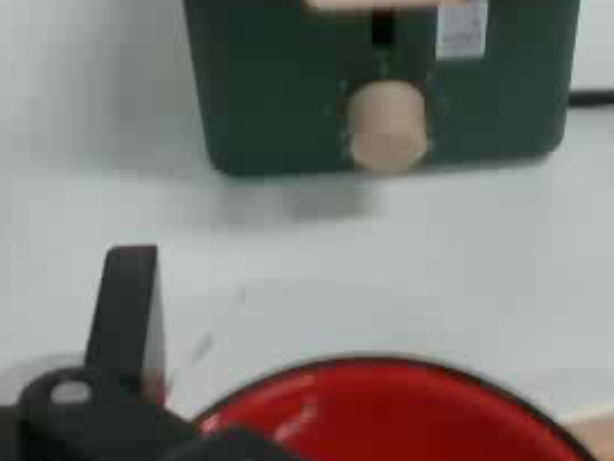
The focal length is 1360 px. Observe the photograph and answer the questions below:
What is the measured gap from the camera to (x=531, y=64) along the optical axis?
1.510 ft

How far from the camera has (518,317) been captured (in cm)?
47.9

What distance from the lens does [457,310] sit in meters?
0.481

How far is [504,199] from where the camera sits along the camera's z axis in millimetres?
505

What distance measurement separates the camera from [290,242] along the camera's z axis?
0.499 meters

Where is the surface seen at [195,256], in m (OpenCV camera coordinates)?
(-0.041, 0.010, 0.498)

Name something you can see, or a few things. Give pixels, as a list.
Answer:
- red bowl [398, 428]

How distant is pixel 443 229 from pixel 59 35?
0.183m

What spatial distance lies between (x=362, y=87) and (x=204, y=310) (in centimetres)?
9.7

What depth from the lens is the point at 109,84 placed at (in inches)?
21.45

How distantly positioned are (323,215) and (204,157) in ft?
0.177

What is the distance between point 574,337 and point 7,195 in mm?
215

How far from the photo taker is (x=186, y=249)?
50.0cm

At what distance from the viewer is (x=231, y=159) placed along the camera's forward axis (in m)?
0.498

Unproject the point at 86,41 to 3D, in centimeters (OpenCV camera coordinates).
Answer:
(-9.1, -7.8, 55.8)
